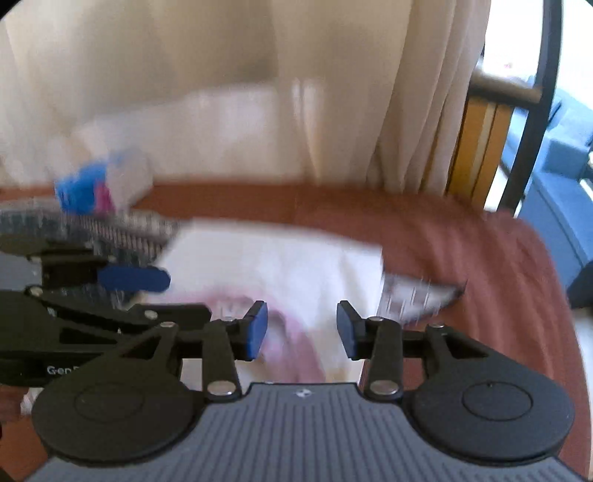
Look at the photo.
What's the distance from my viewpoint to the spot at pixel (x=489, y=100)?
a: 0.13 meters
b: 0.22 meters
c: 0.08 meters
b
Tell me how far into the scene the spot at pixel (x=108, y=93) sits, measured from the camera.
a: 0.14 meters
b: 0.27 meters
b
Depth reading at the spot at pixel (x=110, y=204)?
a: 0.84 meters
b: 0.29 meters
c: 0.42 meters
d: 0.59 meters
b
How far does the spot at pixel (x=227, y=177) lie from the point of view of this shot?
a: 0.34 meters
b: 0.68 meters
a
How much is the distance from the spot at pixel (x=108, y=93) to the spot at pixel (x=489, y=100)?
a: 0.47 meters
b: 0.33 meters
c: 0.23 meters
a
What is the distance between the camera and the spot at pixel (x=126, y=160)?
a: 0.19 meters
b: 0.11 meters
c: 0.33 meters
c
